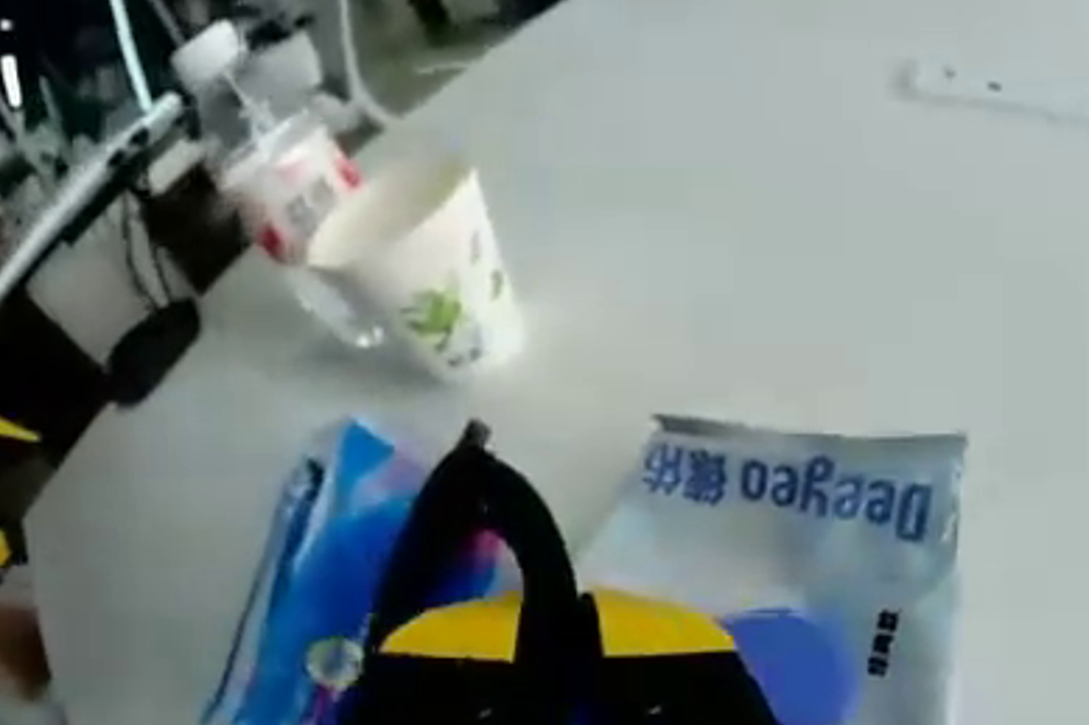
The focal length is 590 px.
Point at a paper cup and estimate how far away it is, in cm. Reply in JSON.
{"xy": [407, 247], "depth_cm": 20.2}
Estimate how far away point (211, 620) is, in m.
0.21
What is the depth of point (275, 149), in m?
0.23
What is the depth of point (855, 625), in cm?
12.5
